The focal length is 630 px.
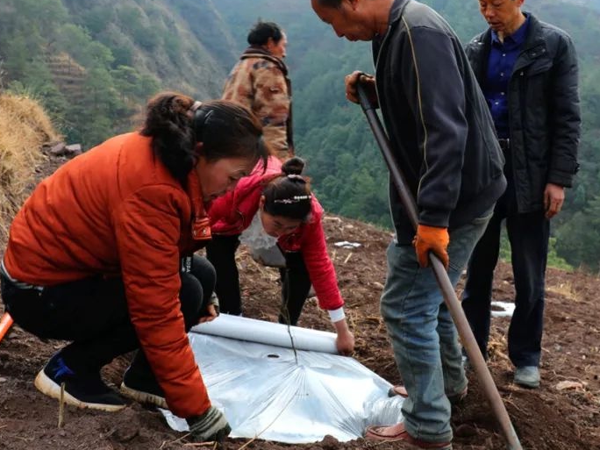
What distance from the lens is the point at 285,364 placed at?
2.53 meters

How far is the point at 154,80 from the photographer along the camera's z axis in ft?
134

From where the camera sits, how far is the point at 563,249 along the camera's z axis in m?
29.4

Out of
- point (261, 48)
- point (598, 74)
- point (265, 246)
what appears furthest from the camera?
point (598, 74)

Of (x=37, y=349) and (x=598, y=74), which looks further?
(x=598, y=74)

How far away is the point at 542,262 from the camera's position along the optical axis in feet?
8.80

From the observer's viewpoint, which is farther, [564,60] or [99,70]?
[99,70]

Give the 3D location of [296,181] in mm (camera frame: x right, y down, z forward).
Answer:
(-13, -167, 2404)

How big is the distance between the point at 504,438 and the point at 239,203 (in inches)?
54.7

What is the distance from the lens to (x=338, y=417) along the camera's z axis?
2.33m

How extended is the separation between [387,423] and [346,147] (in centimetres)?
3853

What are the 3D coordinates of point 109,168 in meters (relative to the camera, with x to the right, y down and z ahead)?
(-0.53, -0.16, 1.82)

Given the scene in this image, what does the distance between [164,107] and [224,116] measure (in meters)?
0.16

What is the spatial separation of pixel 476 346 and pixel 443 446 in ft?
1.47

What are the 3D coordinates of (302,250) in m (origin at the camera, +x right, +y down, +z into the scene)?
(0.01, 0.10, 2.67)

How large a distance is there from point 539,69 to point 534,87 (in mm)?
76

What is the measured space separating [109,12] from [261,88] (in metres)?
48.9

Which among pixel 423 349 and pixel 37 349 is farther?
pixel 37 349

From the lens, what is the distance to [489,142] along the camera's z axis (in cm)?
198

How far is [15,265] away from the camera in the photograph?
2.01m

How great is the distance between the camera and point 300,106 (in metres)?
53.5

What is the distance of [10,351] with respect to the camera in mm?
2517

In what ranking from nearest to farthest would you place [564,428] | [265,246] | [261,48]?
[564,428]
[265,246]
[261,48]
